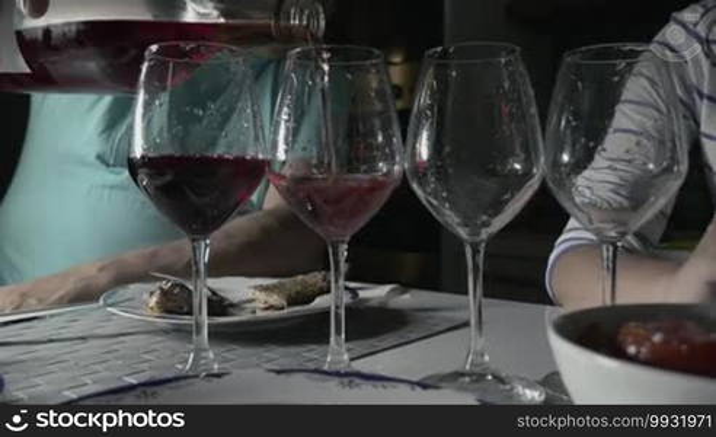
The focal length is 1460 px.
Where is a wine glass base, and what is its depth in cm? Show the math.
Location: (489, 386)
Endpoints: (424, 378), (545, 395)
Apparent span = √((545 − 424)² + (395 − 378)²) = 122 px
Real span ≈ 7.8 cm
Distance from the camera = focal length × real span / apparent span = 1460 × 7.8 / 122 = 93.3 cm
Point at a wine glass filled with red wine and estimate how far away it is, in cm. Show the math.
Location: (198, 150)
Endpoints: (195, 42), (204, 372)
Apparent span = √((204 − 195)² + (372 − 42)²) = 330 px
Real span ≈ 22.0 cm
Distance from the camera = focal length × real span / apparent span = 1460 × 22.0 / 330 = 97.3 cm
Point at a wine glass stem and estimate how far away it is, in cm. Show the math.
Location: (200, 310)
Endpoints: (200, 238), (201, 373)
Apparent span = √((201 − 200)² + (373 − 238)²) = 135 px
Real span ≈ 9.0 cm
Distance from the camera = focal length × real span / apparent span = 1460 × 9.0 / 135 = 97.3 cm
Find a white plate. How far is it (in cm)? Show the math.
Location: (227, 289)
Endpoints: (99, 300), (373, 294)
Apparent span = √((373 − 99)² + (300 − 294)²) = 274 px
Real span ≈ 22.3 cm
Distance from the camera = focal length × real span / apparent span = 1460 × 22.3 / 274 = 118.8 cm
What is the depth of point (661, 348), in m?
0.752
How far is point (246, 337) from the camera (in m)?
1.123
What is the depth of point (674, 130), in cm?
95.5
